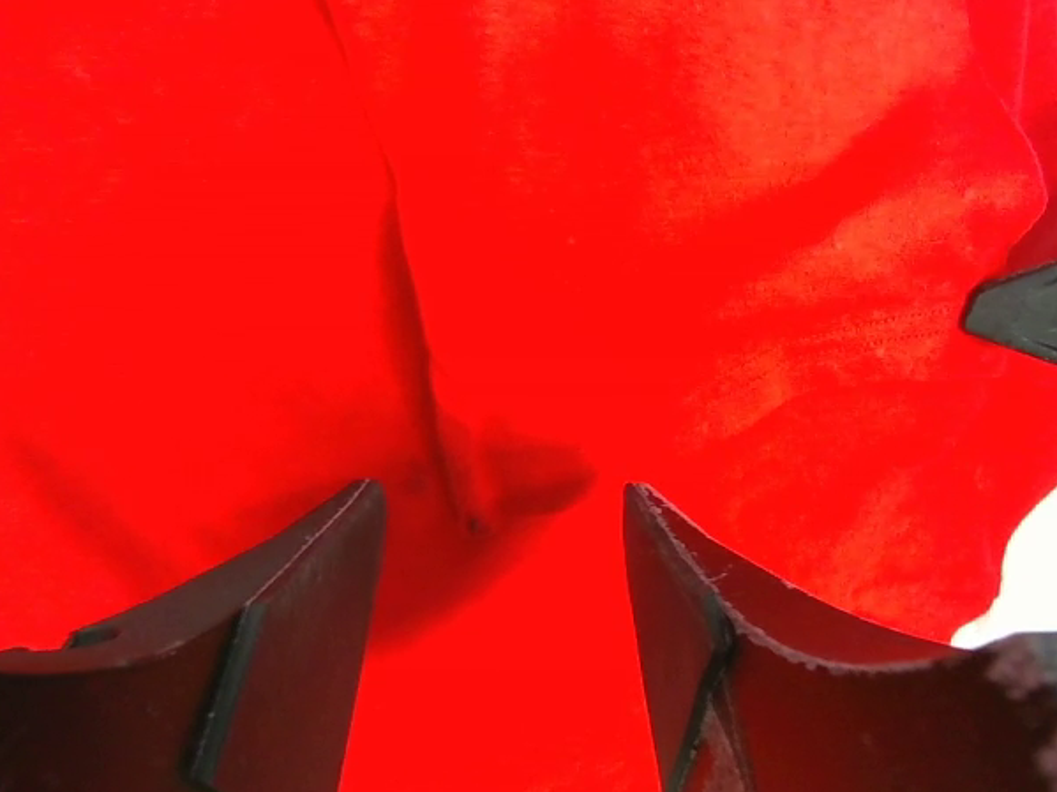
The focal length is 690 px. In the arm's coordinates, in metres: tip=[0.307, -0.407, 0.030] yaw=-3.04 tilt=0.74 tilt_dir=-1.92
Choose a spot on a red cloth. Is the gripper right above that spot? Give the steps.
Red cloth: pixel (502, 237)
Spot straight below the gripper: (481, 477)
Offset right in the image ≈ 0.005 m
Offset up in the image ≈ 0.055 m
Image right, in the arm's axes = (cos(yaw), sin(yaw)) = (cos(-3.04), sin(-3.04)) = (-0.995, -0.101)
Image up, in the arm's axes = (-sin(yaw), cos(yaw)) = (0.101, -0.995)
Move = offset right · image right + offset up · image up = 0.005 · (-0.995, -0.101) + 0.055 · (0.101, -0.995) = (0.001, -0.055) m
Goal = tip + move = (0.307, -0.407) + (0.001, -0.055) = (0.308, -0.462) m
Distance to move = √(0.001² + (-0.055)²) = 0.055 m
Lined up (within 0.02 m)? 0.055 ≥ 0.02, so no
